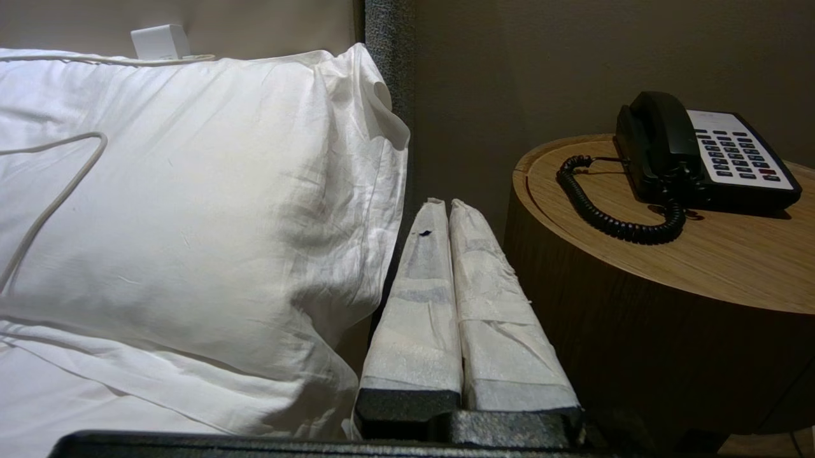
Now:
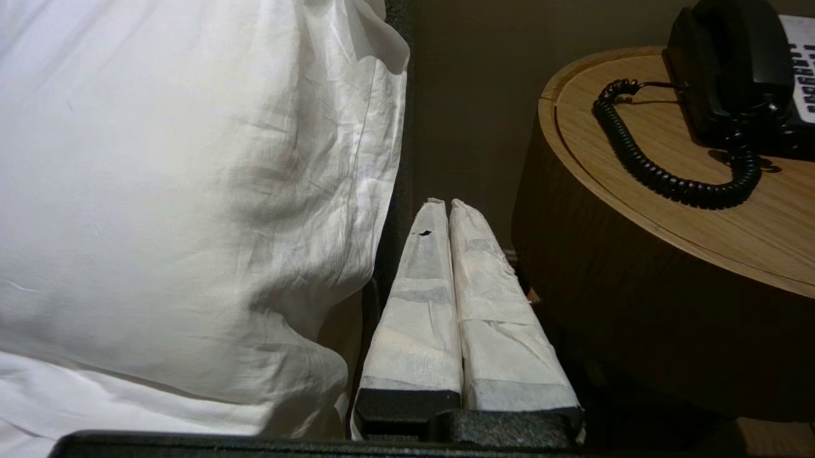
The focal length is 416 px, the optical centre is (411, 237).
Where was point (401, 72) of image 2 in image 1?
[403, 149]
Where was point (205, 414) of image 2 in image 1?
[251, 386]
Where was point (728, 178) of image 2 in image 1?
[661, 222]
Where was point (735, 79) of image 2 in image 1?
[658, 152]
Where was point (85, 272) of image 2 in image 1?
[174, 271]
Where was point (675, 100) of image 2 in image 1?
[622, 171]
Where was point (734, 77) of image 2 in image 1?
[658, 151]
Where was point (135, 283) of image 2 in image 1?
[210, 279]
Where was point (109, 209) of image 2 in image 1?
[194, 229]
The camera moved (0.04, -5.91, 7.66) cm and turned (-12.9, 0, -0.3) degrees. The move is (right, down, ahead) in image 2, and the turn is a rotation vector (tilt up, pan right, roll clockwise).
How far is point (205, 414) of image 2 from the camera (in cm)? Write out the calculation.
In image 1: (251, 386)
Lens distortion: small
Corrected for the turn = (251, 386) rotated by (12.9, 0, 0.3) degrees = (259, 286)
Disparity in y = 286 − 414 = -128 px
Pixels from centre = 286 − 237 = 49 px
Depth = (focal length × move down − pixels from centre × move ahead) ÷ disparity = (416 × (-5.91) − 49 × 7.66) ÷ (-128) = (-2458.56 − 375.34) ÷ (-128) = -2833.9 ÷ (-128) = 22.1 cm
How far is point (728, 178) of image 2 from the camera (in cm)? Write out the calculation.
In image 1: (661, 222)
Lens distortion: small
Corrected for the turn = (661, 222) rotated by (12.9, 0, 0.3) degrees = (670, 127)
Disparity in x = 670 − 728 = -58 px
Pixels from centre = 670 − 411 = 259 px
Depth = (focal length × move right − pixels from centre × move ahead) ÷ disparity = (416 × 0.04 − 259 × 7.66) ÷ (-58) = (16.64 − 1983.94) ÷ (-58) = -1967.3 ÷ (-58) = 33.9 cm
